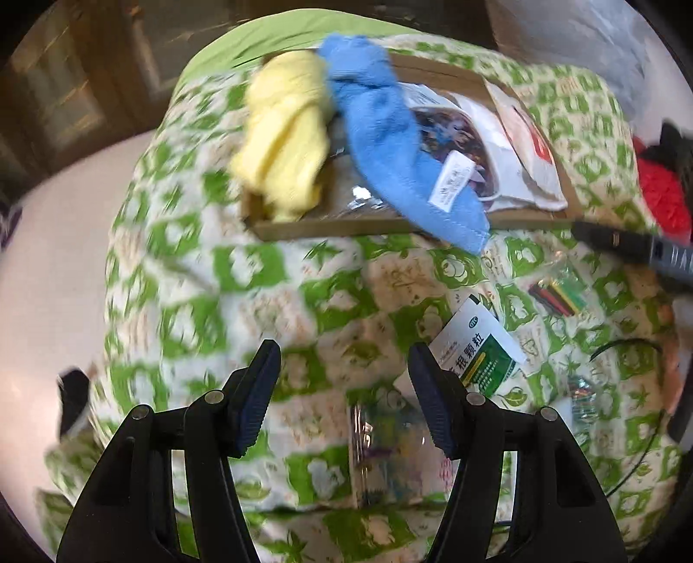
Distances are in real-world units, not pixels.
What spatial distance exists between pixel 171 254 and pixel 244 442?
0.142 meters

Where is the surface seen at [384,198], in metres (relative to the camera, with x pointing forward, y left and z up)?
(0.149, -0.024, 0.049)

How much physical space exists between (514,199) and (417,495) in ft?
0.769

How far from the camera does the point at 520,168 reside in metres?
0.181

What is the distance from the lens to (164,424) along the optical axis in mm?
63

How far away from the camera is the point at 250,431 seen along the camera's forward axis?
7.2 centimetres

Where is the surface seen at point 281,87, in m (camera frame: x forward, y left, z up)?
(0.114, 0.034, 0.107)

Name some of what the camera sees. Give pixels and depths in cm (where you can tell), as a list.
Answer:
- blue towel (390, 143): 15.2 cm
- purple patterned pouch (451, 130): 17.6 cm
- clear plastic packet (386, 455)
- red label (542, 149): 17.9 cm
- yellow cloth (284, 130): 11.2 cm
- shallow cardboard box (329, 228): 15.8 cm

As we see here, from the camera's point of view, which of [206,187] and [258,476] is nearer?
[258,476]

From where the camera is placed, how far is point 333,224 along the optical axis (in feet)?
0.511

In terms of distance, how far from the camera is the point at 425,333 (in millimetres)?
165

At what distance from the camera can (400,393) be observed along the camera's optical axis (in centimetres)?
14.9

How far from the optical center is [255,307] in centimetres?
15.1

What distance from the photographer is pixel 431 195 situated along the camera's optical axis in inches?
5.67

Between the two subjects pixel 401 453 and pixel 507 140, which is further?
pixel 507 140

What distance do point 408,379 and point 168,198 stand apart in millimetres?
218

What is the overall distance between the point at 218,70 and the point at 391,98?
282 millimetres
